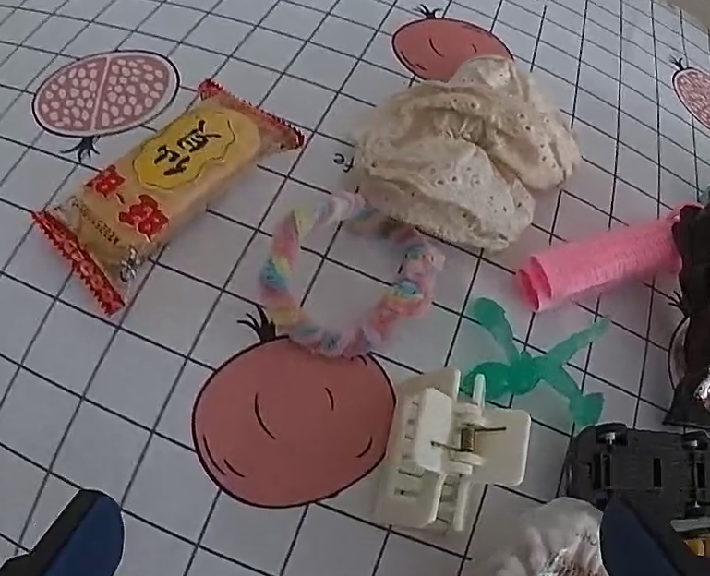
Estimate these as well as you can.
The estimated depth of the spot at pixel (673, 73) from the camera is 34.3 centimeters.
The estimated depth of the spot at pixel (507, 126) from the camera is 22.0 centimeters.
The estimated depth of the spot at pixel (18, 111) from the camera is 23.4 centimeters.
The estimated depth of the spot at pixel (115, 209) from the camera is 19.0 centimeters.
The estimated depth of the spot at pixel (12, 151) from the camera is 22.3 centimeters.
